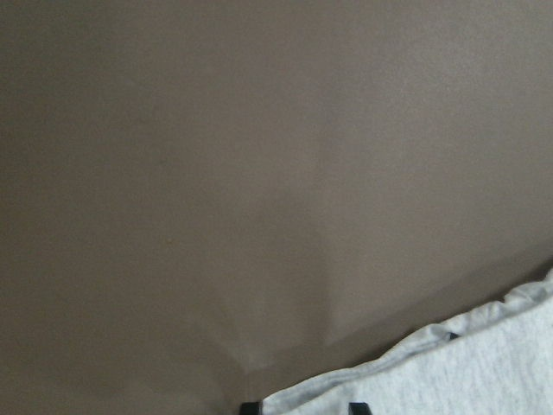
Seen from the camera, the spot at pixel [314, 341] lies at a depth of 7 inches.
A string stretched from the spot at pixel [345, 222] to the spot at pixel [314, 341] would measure 2 inches.
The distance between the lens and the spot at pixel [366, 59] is 7 inches.
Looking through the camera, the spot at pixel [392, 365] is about 6 inches away.
